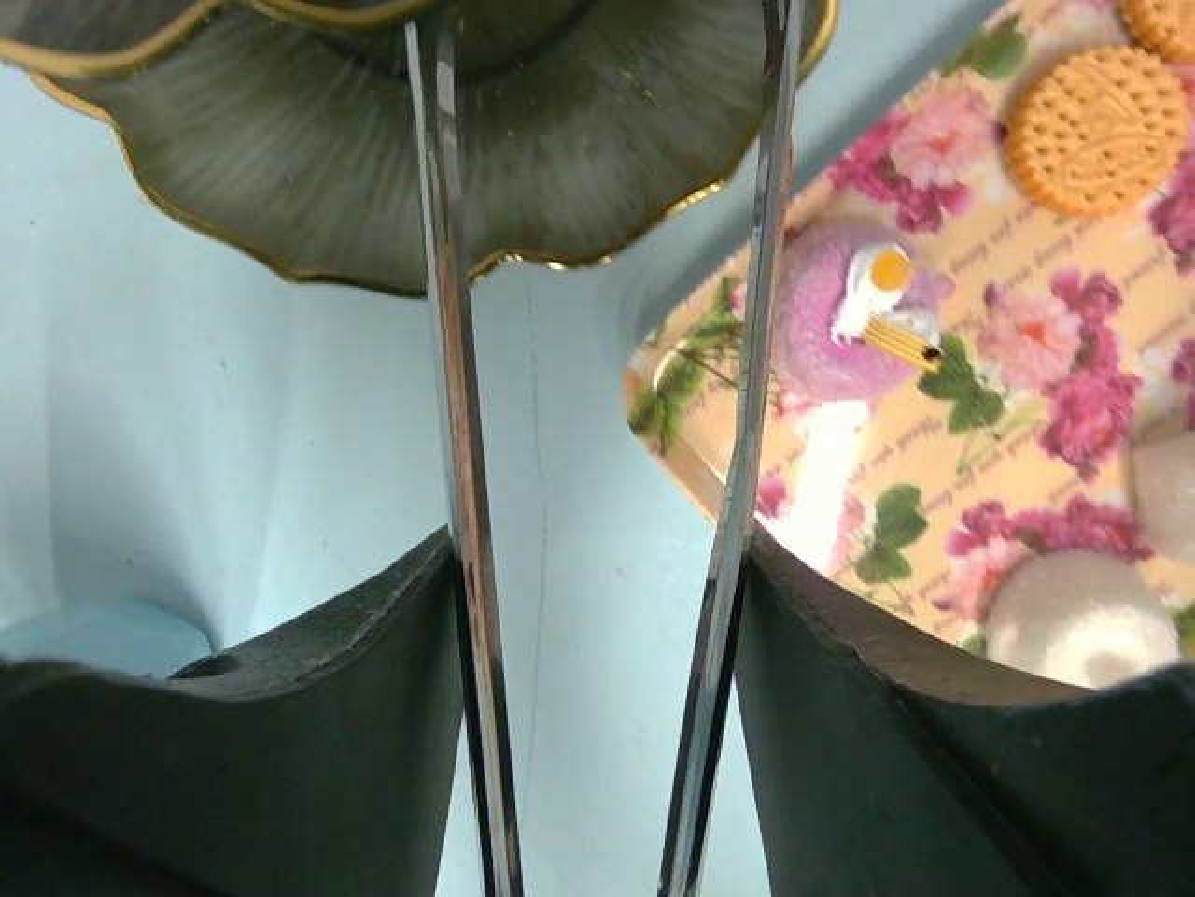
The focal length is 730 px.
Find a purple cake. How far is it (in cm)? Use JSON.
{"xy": [839, 348], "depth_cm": 20.9}
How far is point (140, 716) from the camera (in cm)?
4.4
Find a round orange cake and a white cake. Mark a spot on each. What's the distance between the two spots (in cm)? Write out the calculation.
Round orange cake: at (1108, 120), depth ≈ 20.9 cm
White cake: at (1074, 615), depth ≈ 22.7 cm
Difference across the image ≈ 14.7 cm
Depth difference = 22.7 − 20.9 = 1.8 cm
Straight-line distance = √(difference across the image² + depth difference²) = √(14.7² + 1.8²) = 14.8 cm
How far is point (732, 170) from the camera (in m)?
0.196
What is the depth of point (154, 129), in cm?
20.5
